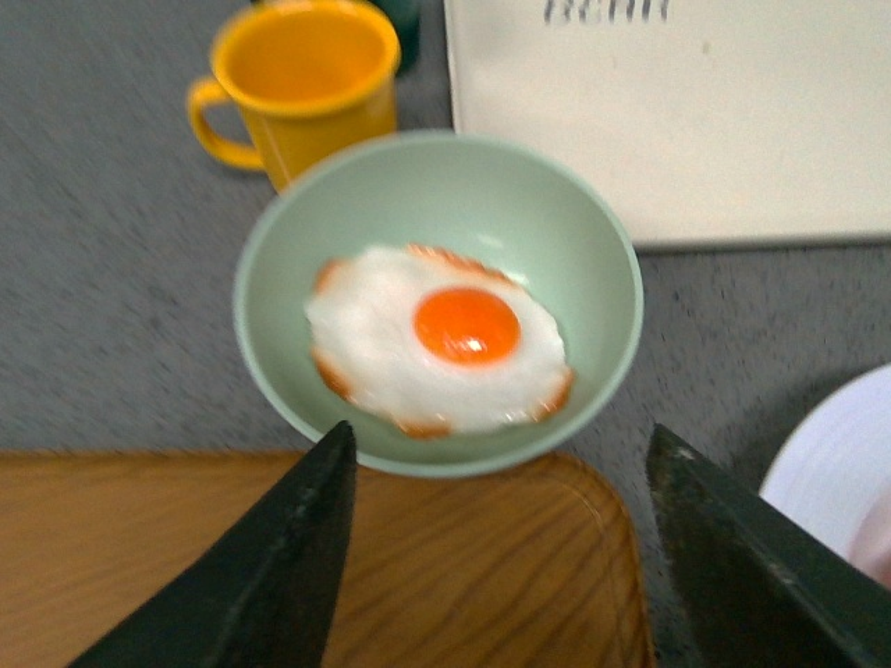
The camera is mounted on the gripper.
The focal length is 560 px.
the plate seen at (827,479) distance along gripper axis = 5.7 centimeters
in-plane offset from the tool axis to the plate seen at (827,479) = 11.7 centimeters to the right, then 6.4 centimeters down
